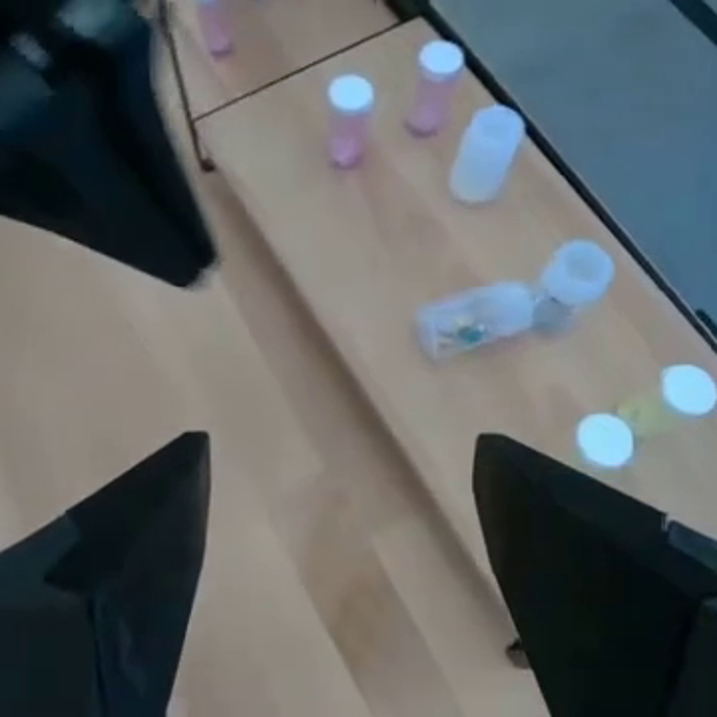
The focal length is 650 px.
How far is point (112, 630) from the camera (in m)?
0.062
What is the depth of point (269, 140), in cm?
45.5
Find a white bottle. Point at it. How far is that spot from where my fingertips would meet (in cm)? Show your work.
Where the fingertips would meet: at (336, 464), depth ≈ 10.9 cm
White bottle: at (494, 130), depth ≈ 37.8 cm
Ahead = object depth - fingertip depth = 37.8 - 10.9 = 26.9 cm
Right of the fingertips ≈ 12.0 cm
Down from the fingertips ≈ -15.1 cm
Straight-line distance = √(ahead² + right² + down²) = √(26.9² + 12.0² + (-15.1)²) = 33.1 cm
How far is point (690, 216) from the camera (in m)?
1.470
